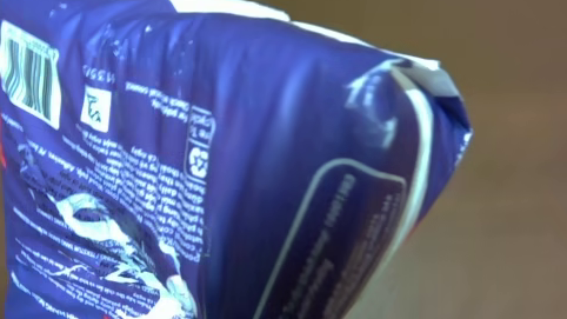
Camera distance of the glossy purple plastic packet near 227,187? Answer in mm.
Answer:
It's roughly 68 mm from the lens.
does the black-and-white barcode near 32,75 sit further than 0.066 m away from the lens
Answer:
Yes
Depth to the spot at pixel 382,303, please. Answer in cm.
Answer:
It's about 41.2 cm away.
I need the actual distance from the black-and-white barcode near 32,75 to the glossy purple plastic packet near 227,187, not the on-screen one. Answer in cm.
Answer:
6.6 cm or so.
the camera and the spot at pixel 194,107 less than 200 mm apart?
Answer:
Yes
